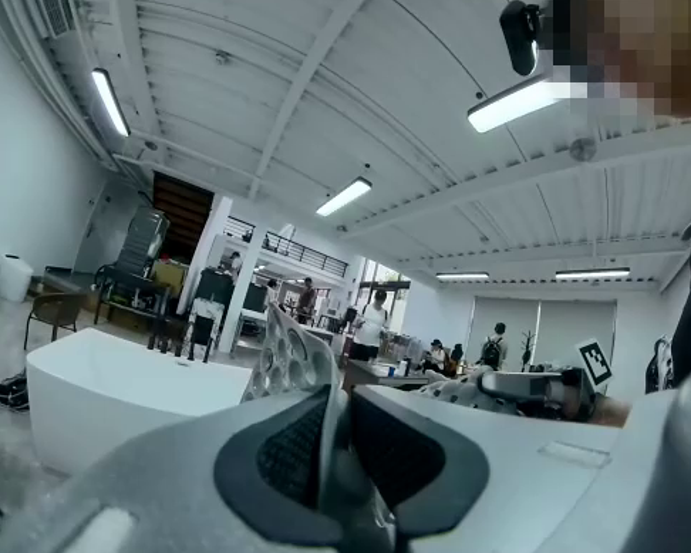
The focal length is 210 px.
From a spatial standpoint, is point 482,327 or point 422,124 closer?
point 422,124

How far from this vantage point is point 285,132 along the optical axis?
82.04 inches

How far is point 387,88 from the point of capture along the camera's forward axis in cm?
141.0

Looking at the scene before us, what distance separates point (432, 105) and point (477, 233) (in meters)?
2.020

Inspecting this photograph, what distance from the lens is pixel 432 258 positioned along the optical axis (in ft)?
12.987

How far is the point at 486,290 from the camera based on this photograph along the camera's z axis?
3709 mm

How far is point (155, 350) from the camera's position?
1.125 meters

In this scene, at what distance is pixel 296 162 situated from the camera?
2572 mm

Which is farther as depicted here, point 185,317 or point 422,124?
point 185,317

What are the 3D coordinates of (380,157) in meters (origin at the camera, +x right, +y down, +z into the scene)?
(0.385, -1.316, 2.187)

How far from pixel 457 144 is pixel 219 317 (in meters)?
3.630

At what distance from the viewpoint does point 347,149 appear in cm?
219.0

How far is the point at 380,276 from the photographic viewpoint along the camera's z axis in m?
3.975

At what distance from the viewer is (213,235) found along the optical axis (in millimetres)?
3447

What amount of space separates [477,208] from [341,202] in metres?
1.704

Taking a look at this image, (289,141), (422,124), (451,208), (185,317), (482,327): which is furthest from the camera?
(482,327)

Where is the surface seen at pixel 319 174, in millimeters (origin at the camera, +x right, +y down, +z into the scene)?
(-345, -1370, 2705)

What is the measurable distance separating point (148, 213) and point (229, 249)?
1.564m

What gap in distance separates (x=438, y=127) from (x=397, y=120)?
0.373 meters

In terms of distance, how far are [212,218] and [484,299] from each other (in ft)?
17.580

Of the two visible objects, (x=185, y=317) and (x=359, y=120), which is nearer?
(x=359, y=120)

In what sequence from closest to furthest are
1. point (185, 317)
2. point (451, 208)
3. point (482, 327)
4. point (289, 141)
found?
point (289, 141), point (451, 208), point (185, 317), point (482, 327)

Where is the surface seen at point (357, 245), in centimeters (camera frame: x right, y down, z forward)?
(22.7, -58.7, 398.1)
